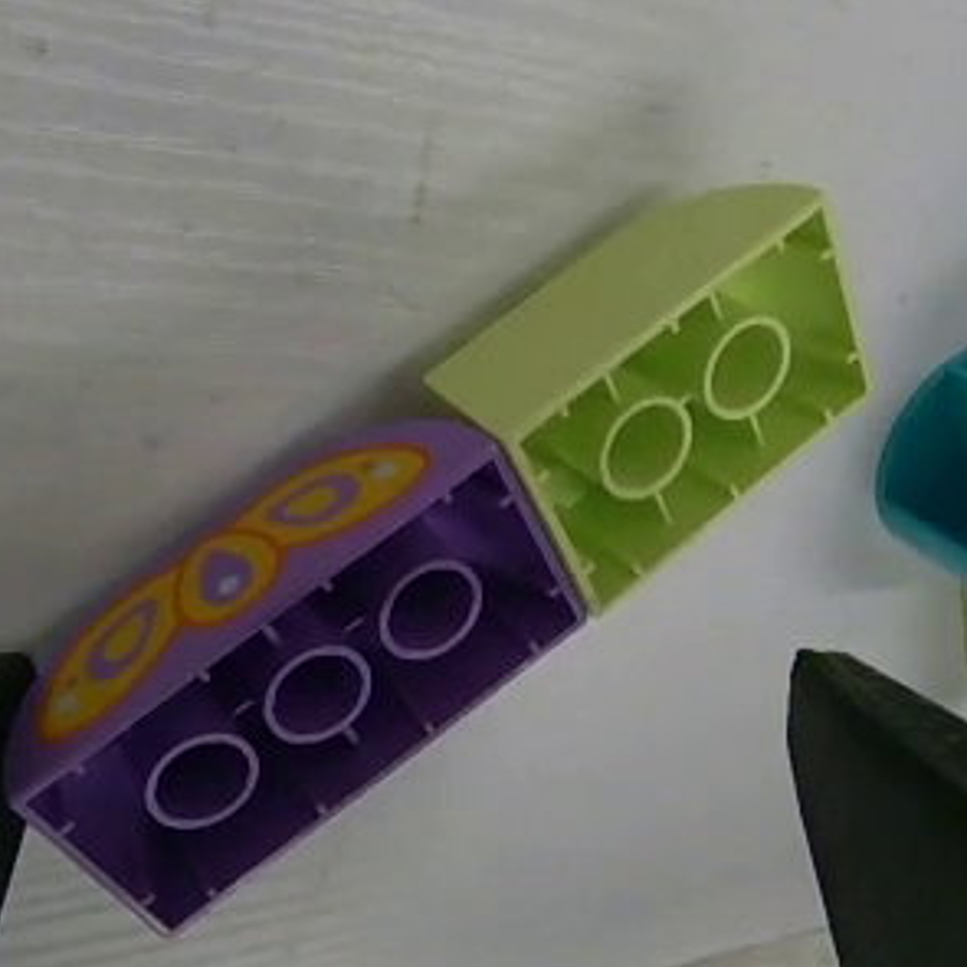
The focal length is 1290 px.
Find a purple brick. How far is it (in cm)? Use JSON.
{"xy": [290, 653], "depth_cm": 13.3}
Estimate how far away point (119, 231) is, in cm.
13.0
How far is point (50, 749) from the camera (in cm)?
13.2
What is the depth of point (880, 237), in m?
0.182
